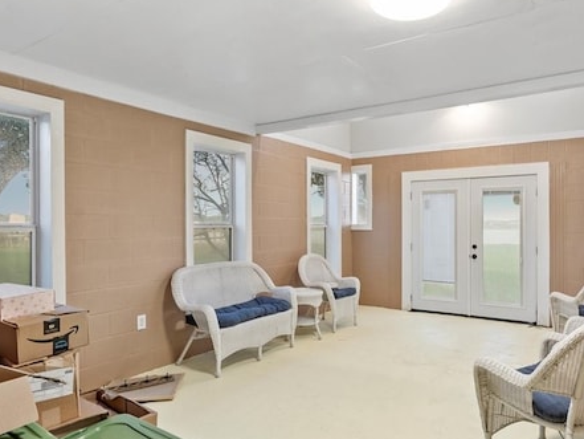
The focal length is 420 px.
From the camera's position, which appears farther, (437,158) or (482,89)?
(437,158)

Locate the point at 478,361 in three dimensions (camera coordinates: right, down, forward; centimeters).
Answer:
(96, 73, 204)

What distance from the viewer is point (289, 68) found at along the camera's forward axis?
3.14m

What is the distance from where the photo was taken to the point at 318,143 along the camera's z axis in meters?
6.01

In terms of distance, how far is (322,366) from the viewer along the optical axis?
3.77 meters

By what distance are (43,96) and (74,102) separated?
8.4 inches

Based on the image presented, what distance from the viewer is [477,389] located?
2060 mm

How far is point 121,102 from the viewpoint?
3.68 m

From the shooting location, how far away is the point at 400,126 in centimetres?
622

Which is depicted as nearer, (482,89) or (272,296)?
(482,89)

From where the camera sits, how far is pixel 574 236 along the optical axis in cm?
483

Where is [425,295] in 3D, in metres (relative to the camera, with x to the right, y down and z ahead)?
(1.99, 1.12, 6.03)

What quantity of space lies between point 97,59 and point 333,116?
6.98 ft

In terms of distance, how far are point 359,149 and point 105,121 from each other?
401cm

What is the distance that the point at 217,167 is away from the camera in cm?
476

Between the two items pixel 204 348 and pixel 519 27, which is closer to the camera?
pixel 519 27

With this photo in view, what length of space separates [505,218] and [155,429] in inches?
201

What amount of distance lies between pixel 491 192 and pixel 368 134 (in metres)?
2.07

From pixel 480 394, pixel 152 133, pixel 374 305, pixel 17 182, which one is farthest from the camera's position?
pixel 374 305

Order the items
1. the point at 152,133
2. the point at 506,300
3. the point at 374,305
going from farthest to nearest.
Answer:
the point at 374,305
the point at 506,300
the point at 152,133

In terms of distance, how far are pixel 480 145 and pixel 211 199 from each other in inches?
141

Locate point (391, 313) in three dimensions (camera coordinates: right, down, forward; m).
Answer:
(1.46, 1.37, 5.96)

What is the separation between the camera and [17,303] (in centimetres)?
205
